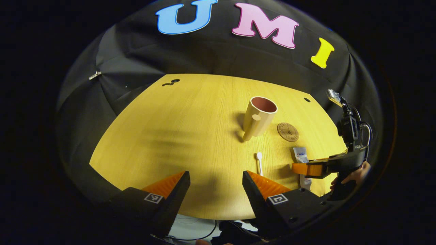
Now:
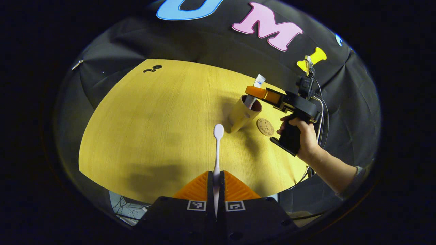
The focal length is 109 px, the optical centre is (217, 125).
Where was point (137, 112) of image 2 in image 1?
[152, 120]
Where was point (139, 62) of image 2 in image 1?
[159, 77]
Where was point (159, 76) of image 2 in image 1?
[176, 88]
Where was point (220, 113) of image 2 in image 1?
[235, 122]
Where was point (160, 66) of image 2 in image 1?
[178, 79]
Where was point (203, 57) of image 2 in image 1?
[218, 68]
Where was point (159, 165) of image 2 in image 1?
[162, 170]
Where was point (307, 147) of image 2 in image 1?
moved
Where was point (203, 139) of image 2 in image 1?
[212, 146]
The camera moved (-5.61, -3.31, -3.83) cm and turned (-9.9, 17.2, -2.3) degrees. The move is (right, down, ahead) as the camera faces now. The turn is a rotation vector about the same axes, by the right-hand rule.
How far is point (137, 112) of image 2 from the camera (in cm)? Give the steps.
In image 1: (152, 120)
Lens distortion: too large to triangulate
Estimated depth ≈ 28.4 cm
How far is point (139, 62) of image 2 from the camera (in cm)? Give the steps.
In image 1: (159, 77)
Lens distortion: too large to triangulate
Estimated depth ≈ 44.1 cm
